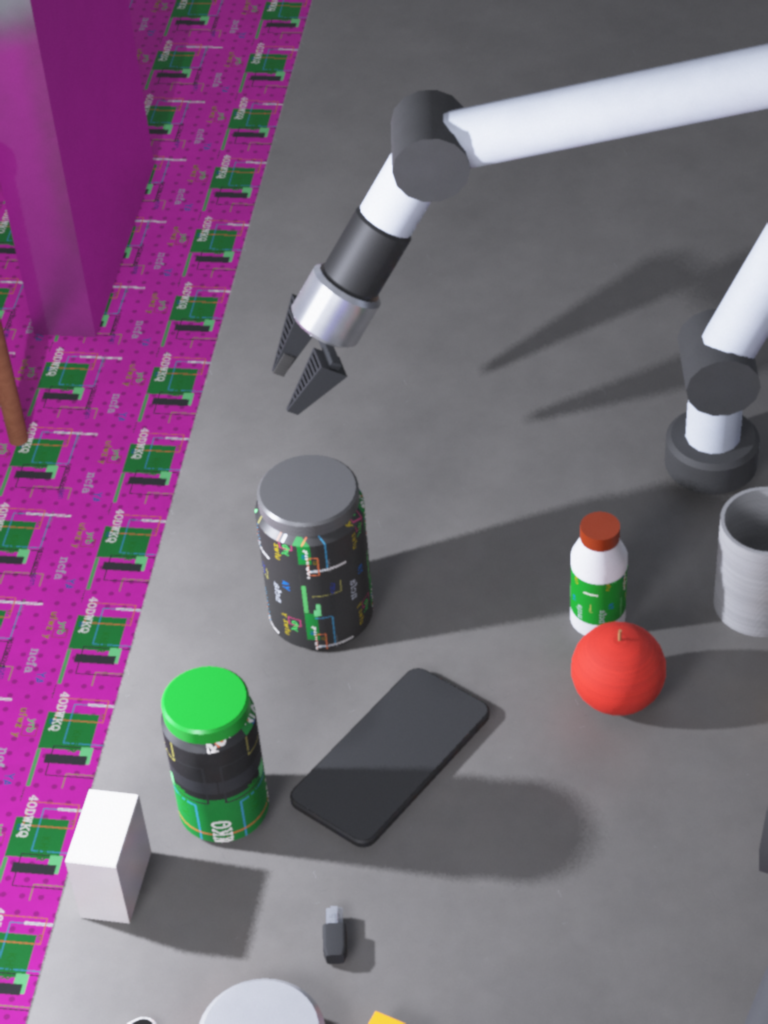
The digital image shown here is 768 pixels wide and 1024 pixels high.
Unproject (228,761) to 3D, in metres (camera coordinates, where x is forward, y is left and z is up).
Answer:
(1.502, 0.108, -0.174)

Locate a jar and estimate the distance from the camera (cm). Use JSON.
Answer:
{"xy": [214, 754], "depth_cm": 149.2}

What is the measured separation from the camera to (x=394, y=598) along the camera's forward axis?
68.11 inches

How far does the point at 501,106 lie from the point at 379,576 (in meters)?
0.391

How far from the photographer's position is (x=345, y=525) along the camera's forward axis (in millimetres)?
1613

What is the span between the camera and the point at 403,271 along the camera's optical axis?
6.625 ft

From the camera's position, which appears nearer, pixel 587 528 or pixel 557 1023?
pixel 557 1023

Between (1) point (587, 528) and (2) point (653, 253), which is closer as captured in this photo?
(1) point (587, 528)

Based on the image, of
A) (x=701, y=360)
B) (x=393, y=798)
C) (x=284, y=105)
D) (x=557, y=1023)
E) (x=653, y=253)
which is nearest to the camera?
(x=557, y=1023)

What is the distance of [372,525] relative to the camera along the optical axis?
1.789 m

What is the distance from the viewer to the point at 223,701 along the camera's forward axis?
1.496 metres

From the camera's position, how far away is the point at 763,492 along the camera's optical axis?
1665mm

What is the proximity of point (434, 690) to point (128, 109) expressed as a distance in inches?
73.32

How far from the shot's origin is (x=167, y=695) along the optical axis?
1.503m

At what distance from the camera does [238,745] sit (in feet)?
4.912

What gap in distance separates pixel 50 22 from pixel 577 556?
5.009 ft

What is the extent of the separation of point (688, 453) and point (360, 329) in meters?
0.295

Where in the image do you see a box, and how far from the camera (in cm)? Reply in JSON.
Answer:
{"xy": [109, 856], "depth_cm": 148.3}

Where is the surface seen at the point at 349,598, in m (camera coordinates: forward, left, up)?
(1.660, 0.027, -0.067)
